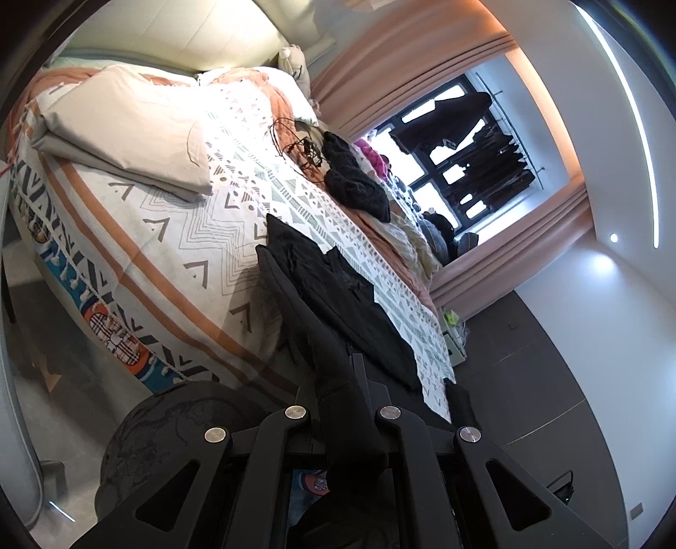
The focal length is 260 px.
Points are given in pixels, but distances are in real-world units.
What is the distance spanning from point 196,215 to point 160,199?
0.06 metres

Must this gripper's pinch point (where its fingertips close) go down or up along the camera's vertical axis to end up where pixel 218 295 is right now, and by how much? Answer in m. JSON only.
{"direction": "up", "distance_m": 0.032}

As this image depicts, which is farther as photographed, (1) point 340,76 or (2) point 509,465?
(1) point 340,76

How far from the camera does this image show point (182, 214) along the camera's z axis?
29.9cm

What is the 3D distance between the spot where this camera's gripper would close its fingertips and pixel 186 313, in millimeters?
213

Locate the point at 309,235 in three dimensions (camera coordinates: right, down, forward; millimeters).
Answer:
(-83, -157, 683)

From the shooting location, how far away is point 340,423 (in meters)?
0.07

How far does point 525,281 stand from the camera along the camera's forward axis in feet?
6.94

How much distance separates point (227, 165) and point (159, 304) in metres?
0.41

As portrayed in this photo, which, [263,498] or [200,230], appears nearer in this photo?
[263,498]

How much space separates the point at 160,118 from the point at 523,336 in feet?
8.10

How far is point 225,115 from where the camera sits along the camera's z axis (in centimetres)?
63.8

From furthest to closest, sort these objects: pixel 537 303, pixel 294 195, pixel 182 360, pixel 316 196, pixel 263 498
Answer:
pixel 537 303
pixel 316 196
pixel 294 195
pixel 182 360
pixel 263 498

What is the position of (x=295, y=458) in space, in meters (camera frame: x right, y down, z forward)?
(-0.013, 0.049, 0.066)

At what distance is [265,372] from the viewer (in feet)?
1.00

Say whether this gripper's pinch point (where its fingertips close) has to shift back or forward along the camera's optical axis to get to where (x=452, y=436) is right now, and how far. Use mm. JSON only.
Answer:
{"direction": "back", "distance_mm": 61}

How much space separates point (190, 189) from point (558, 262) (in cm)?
291.0

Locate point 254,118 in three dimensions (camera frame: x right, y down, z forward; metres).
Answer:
(-0.310, -0.637, 0.751)

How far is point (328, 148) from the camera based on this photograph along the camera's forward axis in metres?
1.23

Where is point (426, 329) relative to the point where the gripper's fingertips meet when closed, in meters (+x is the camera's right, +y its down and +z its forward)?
(0.397, 0.130, 1.012)

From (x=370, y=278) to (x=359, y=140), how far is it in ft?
5.02

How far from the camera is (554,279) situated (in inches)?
72.59

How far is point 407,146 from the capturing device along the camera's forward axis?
6.191 feet

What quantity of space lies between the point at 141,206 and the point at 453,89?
3028 mm

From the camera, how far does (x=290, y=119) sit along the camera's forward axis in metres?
0.92

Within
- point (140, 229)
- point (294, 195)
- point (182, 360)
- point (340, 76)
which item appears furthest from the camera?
point (340, 76)
